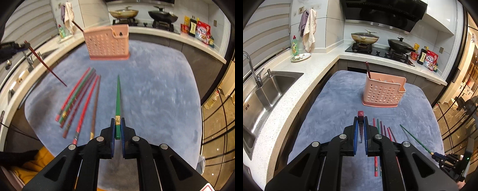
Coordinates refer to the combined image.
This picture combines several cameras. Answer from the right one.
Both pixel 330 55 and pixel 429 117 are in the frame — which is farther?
pixel 330 55

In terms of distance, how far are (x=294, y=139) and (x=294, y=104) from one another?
0.501 feet

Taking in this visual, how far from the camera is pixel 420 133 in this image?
1.101 ft

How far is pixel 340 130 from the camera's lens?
0.318 metres

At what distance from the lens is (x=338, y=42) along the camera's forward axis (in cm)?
96.8

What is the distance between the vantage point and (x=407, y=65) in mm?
794

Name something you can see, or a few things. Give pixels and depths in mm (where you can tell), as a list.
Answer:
- blue-grey mat (333, 100): 421 mm
- dish-soap bottle (294, 46): 637 mm
- pink perforated utensil holder (383, 91): 365 mm
- sink (262, 93)
- dark red chopstick (361, 125): 122 mm

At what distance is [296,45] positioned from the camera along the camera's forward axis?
0.646 metres

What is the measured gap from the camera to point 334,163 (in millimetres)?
44

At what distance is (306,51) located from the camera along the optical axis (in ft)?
2.343

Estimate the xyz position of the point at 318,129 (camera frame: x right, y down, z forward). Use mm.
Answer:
(-163, 131, 300)

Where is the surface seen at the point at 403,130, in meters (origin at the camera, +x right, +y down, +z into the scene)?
(0.190, 0.157, 0.346)

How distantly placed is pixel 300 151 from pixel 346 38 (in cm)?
138.7

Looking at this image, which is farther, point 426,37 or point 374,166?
point 426,37

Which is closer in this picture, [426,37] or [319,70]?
[319,70]

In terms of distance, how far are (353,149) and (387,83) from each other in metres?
0.305

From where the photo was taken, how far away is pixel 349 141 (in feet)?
0.244

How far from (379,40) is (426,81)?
847 mm
